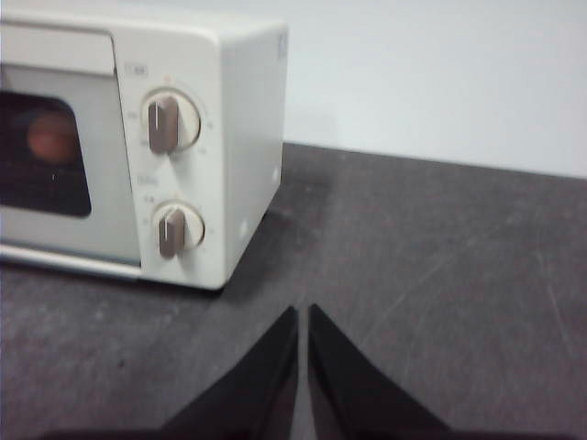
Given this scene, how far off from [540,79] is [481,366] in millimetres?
520

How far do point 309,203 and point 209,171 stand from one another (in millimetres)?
256

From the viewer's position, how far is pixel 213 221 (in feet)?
0.922

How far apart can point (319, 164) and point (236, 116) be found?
1.212ft

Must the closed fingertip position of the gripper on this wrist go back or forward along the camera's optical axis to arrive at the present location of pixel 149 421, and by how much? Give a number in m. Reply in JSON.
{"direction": "forward", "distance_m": 0.115}

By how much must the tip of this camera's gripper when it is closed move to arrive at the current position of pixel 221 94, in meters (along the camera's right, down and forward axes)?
(-0.047, -0.102, 0.118)

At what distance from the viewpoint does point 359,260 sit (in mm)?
406

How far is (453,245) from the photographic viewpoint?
0.451 metres

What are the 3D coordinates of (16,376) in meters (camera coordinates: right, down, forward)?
(-0.176, 0.098, 0.256)

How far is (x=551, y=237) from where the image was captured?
1.606 feet

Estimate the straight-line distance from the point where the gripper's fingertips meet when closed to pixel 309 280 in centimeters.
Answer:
24.9

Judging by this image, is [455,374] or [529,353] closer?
[455,374]

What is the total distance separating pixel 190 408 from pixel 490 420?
0.250 m

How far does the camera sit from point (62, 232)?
31.2 cm

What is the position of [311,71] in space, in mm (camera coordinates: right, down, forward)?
(17, -239, 669)

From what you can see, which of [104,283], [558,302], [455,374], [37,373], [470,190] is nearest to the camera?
[37,373]

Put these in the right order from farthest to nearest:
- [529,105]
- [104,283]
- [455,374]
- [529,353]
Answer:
[529,105] > [104,283] > [529,353] > [455,374]

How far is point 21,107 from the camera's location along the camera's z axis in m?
0.269

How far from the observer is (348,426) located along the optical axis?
68 mm

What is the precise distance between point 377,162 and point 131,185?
1.510ft

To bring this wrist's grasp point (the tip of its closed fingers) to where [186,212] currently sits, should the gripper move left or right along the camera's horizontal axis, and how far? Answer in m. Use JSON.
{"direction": "left", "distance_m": 0.078}

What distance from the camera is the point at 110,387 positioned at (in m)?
0.256

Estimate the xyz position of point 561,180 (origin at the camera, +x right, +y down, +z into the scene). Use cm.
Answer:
(42.1, -6.2, 67.1)

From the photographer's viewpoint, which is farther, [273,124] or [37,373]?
[273,124]

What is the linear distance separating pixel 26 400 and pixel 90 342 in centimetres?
5.1

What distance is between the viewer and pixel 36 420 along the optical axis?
232 mm

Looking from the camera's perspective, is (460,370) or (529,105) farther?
(529,105)
